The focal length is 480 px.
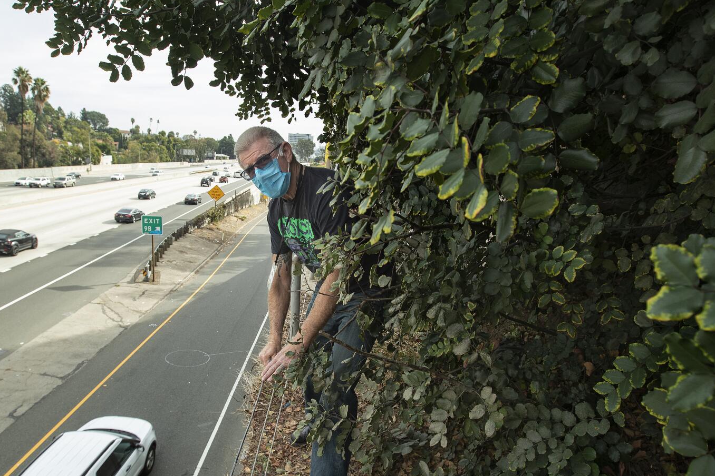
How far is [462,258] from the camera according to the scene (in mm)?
2364

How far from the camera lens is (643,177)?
2.36m

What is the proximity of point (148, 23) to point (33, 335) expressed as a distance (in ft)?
49.7

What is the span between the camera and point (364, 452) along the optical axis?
2.86 meters

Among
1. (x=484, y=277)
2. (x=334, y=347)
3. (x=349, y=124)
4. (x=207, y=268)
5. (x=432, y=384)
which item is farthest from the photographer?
(x=207, y=268)

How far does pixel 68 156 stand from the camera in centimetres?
7795

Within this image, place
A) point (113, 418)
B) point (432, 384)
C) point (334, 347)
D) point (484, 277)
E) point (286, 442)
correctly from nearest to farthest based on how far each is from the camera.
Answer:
point (484, 277) → point (432, 384) → point (334, 347) → point (286, 442) → point (113, 418)

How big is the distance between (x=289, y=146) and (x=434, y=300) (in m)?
1.95

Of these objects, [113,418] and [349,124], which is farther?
[113,418]

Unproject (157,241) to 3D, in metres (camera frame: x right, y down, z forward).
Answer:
(-12.67, 0.27, 29.72)

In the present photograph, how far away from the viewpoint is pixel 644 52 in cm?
156

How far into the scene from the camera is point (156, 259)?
965 inches

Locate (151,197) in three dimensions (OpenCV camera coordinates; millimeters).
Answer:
(-21705, -4126, 49658)

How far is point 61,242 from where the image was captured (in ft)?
89.2

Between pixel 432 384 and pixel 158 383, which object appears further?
pixel 158 383

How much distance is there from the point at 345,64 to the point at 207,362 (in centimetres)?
1347

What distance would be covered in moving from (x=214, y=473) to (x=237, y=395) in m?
3.18

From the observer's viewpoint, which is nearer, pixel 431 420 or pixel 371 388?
pixel 431 420

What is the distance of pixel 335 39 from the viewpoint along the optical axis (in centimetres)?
219

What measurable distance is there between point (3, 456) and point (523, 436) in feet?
35.8

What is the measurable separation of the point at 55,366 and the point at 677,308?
15284mm

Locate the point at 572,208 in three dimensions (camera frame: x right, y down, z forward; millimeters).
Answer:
(826, -106, 1935)

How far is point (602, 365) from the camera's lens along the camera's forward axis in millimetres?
2745
